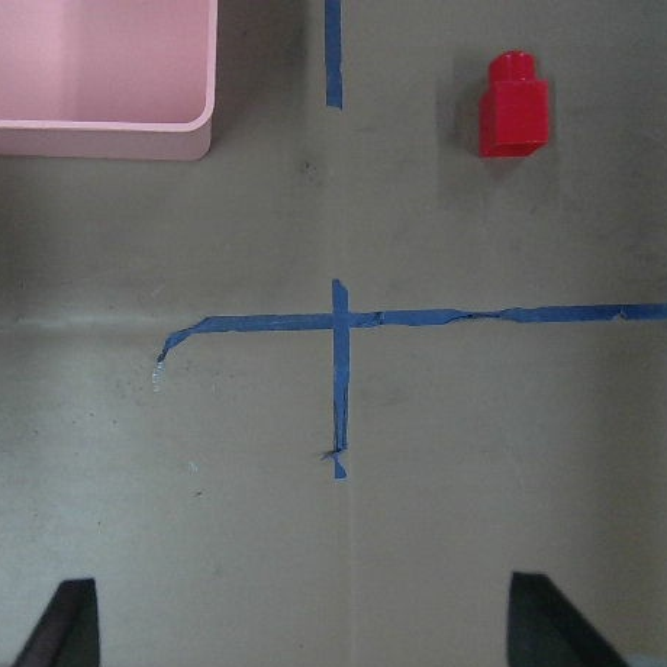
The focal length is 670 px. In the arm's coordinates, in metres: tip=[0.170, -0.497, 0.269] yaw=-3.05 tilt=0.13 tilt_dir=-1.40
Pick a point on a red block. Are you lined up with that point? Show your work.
Red block: pixel (515, 102)
Spot straight below the gripper: (275, 446)
Gap right in the picture ≈ 0.143 m
Gap up in the picture ≈ 0.202 m
Picture right, in the arm's axes = (cos(yaw), sin(yaw)) = (cos(-3.05), sin(-3.05)) = (-0.996, -0.091)
Picture up, in the arm's axes = (-sin(yaw), cos(yaw)) = (0.091, -0.996)
Move = gap right × picture right + gap up × picture up = 0.143 × (-0.996, -0.091) + 0.202 × (0.091, -0.996) = (-0.124, -0.214) m
New position = tip + move = (0.170, -0.497) + (-0.124, -0.214) = (0.046, -0.711) m
Length of the move = √((-0.124)² + (-0.214)²) = 0.247 m
Lined up (within 0.02 m)? 0.247 ≥ 0.02, so no
